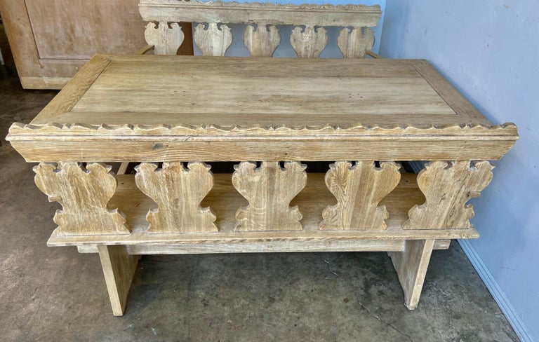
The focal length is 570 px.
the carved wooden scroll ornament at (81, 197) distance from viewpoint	7.4 ft
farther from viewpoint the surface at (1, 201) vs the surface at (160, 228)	the surface at (1, 201)
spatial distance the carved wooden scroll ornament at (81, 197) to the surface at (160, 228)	1.1 ft
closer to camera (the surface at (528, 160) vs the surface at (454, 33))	the surface at (528, 160)
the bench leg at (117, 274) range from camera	8.6 ft
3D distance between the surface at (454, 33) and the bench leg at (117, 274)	6.8 ft
